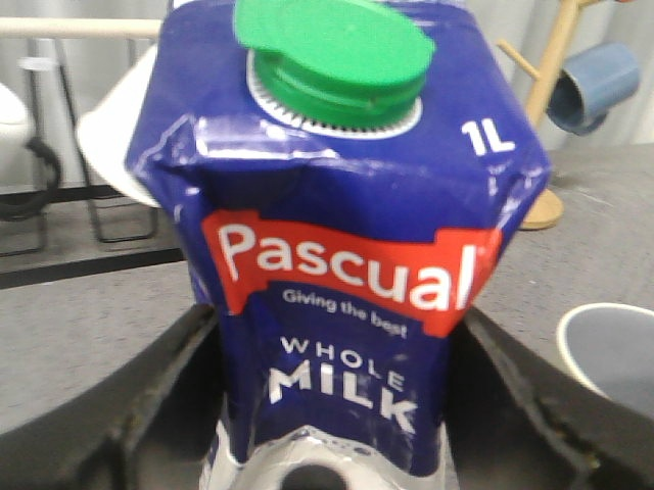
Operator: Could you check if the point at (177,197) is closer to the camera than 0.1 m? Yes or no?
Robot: Yes.
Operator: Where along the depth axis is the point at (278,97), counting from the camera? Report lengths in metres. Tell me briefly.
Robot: The camera is 0.075 m from the point at (278,97).
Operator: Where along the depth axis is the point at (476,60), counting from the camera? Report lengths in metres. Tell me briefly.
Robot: It's about 0.088 m away.
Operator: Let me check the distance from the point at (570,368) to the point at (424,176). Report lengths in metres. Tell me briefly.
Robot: Somewhere around 0.177 m.
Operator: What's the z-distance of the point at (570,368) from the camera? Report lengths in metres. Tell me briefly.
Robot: Approximately 0.210 m.
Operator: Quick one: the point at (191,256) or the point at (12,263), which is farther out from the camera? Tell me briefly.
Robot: the point at (12,263)
